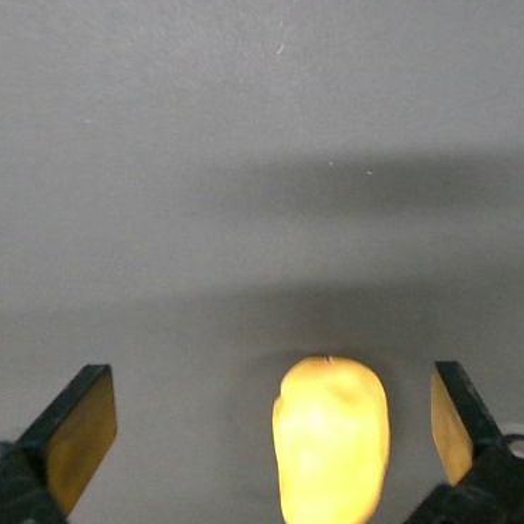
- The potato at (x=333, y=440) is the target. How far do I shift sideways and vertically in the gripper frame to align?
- 2.1 centimetres to the right, 5.7 centimetres down
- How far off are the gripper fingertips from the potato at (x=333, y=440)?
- 9.8 centimetres
